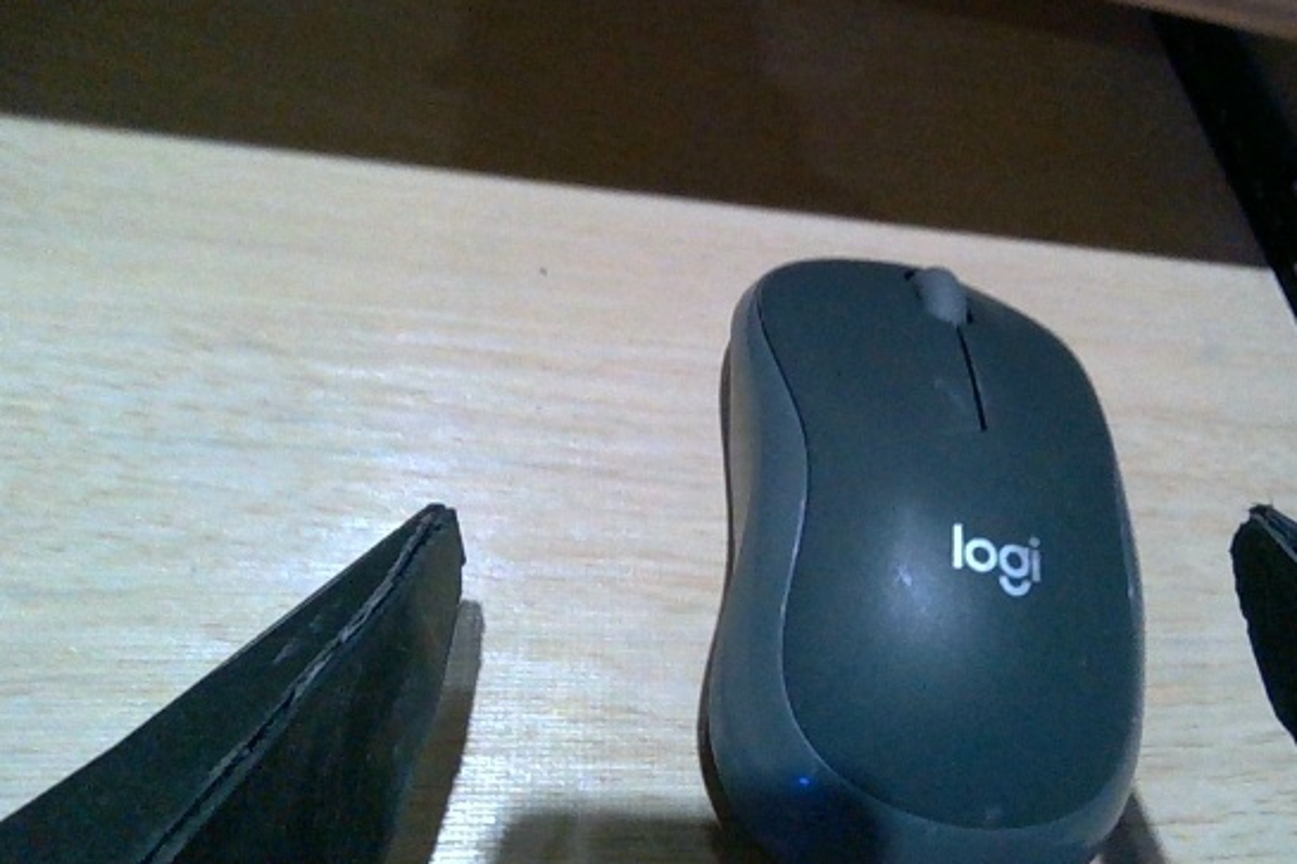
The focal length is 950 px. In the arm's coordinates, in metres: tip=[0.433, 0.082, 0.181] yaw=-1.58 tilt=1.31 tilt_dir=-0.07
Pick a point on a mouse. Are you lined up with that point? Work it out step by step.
Mouse: pixel (929, 581)
Going straight down, the gripper lands at: (801, 606)
Error right in the picture ~ 0.014 m
Error up in the picture ~ 0.002 m
Picture right, in the arm's axes = (cos(yaw), sin(yaw)) = (cos(-1.58), sin(-1.58)) = (-0.009, -1.000)
Picture up, in the arm's axes = (-sin(yaw), cos(yaw)) = (1.000, -0.009)
Move = error right * picture right + error up * picture up = 0.014 * (-0.009, -1.000) + 0.002 * (1.000, -0.009) = (0.002, -0.014) m
Target = tip + move = (0.433, 0.082) + (0.002, -0.014) = (0.435, 0.068) m
Length of the move = sqrt(0.002**2 + (-0.014)**2) = 0.014 m
Lined up (within 0.02 m)? 0.014 < 0.02, so yes
